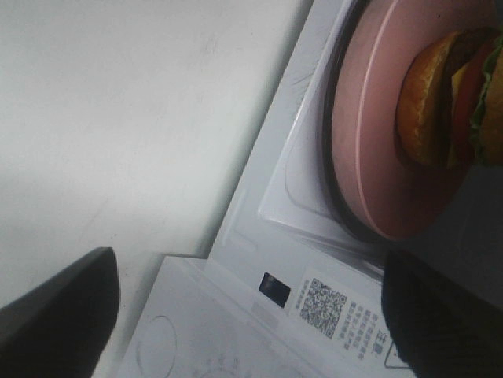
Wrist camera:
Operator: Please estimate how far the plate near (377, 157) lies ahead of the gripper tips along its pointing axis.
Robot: ~19.3 cm.
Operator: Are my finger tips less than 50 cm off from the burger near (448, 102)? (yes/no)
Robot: Yes.
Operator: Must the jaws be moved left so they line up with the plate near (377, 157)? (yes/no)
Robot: No.
